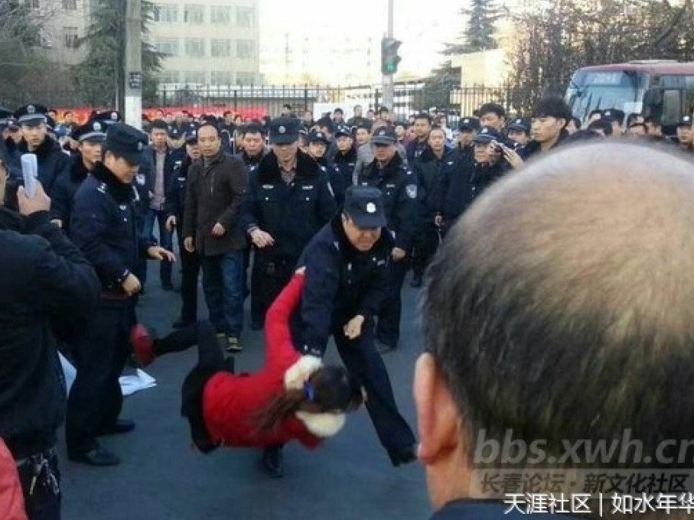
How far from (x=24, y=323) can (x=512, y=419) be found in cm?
230

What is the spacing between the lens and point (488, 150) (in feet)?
29.0

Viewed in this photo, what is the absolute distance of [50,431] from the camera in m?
3.00

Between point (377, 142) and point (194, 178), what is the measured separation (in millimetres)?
1825

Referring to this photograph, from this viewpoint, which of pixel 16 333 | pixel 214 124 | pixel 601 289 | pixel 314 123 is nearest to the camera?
pixel 601 289

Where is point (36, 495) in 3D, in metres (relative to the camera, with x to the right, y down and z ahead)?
(-1.01, 0.76, 2.93)

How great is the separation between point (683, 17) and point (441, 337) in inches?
1096

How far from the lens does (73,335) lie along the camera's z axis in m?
3.39

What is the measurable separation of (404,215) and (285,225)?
4.20 feet

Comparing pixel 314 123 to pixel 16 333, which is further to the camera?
pixel 314 123

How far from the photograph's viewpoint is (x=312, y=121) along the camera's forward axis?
20446 mm

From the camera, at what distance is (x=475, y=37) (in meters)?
60.1

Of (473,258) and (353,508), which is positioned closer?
(473,258)

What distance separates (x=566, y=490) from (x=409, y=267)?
350 inches

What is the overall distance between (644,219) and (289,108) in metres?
20.7

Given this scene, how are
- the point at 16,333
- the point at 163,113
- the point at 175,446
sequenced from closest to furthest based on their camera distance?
the point at 16,333 → the point at 175,446 → the point at 163,113

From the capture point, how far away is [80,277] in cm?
306

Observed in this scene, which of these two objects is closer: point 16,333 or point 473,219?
point 473,219

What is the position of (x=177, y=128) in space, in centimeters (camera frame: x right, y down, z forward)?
(-276, -215, 1469)

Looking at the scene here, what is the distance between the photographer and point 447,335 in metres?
1.06

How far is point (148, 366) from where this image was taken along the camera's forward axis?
7308mm

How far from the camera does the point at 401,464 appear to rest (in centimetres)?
522

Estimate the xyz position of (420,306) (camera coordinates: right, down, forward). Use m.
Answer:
(0.09, 0.06, 1.17)
